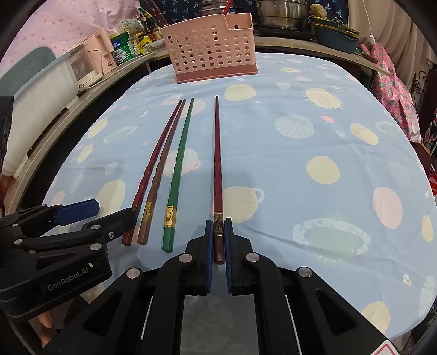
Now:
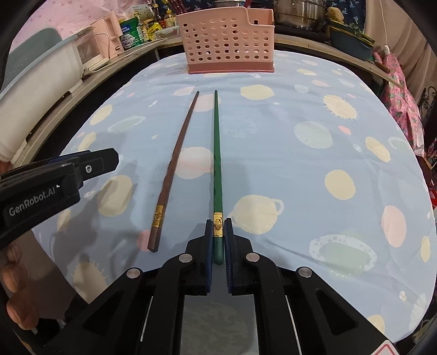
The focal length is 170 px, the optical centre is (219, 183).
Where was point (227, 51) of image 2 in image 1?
[210, 58]
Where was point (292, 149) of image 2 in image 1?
[273, 141]
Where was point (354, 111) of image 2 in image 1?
[338, 100]
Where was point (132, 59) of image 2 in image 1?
[125, 73]
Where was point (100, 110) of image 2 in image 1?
[96, 124]
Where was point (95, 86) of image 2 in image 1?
[90, 101]
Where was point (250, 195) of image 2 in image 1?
[231, 187]
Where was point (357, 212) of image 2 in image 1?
[344, 195]
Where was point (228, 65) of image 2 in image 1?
[213, 71]
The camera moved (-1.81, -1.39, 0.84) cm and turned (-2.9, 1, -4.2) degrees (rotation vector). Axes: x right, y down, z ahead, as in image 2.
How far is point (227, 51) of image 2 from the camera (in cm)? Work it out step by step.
Same point in image 1: (210, 58)
Lens distortion: too large to triangulate
Depth by eye ≈ 25.9 cm
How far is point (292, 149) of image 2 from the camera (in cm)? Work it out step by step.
Same point in image 1: (273, 141)
Lens distortion: too large to triangulate
Depth by eye ≈ 16.2 cm
